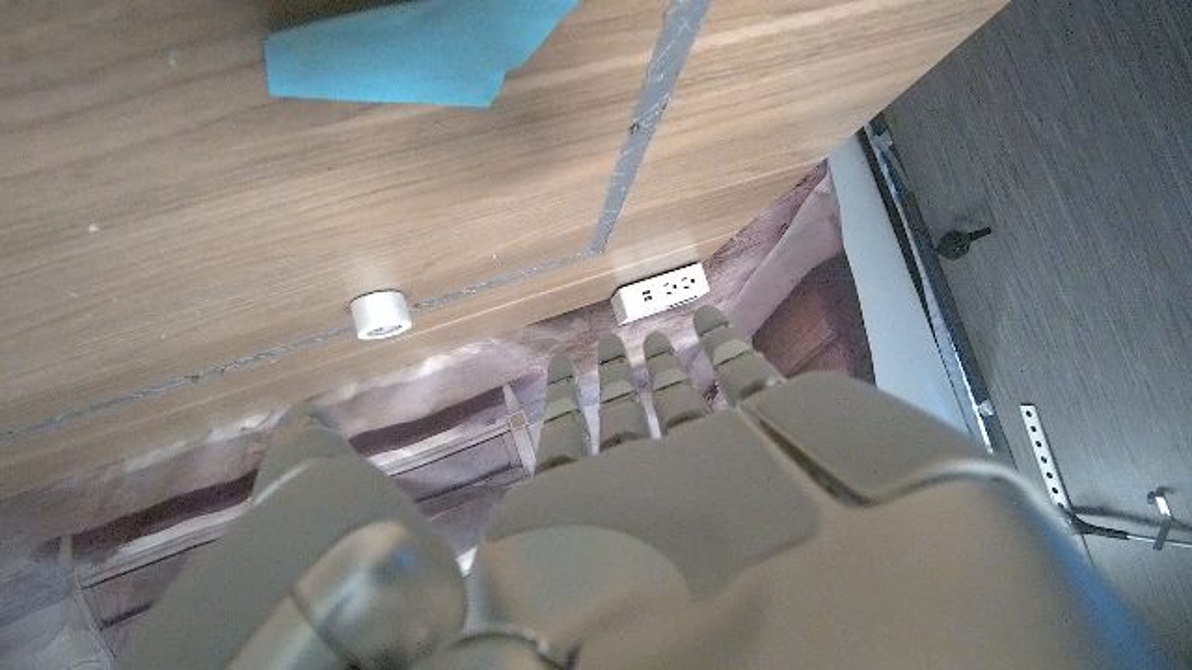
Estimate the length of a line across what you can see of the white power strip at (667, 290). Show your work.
Real size ≈ 14.4 cm
Endpoints: (615, 308), (705, 278)
Size in the image = √((705 - 615)² + (308 - 278)²) = 95 px
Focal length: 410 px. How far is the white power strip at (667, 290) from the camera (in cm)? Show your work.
Distance = focal length · real size / size in the image = 410 · 14.4 / 95 = 62.1 cm
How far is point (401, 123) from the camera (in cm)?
16.4
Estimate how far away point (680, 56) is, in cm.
18.1
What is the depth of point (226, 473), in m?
0.58
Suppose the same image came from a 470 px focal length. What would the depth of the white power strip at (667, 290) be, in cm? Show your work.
Distance = focal length · real size / size in the image = 470 · 14.4 / 95 = 71.2 cm
